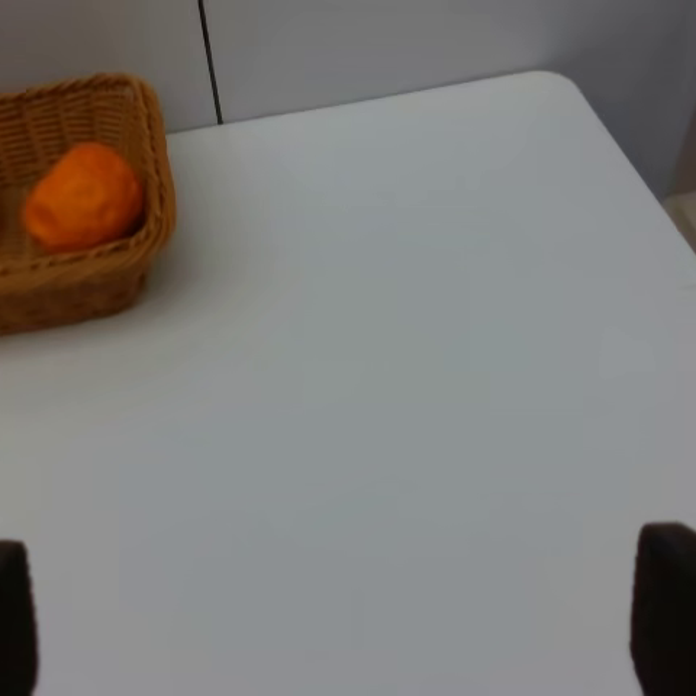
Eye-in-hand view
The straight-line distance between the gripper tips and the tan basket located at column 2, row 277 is 16.1 in.
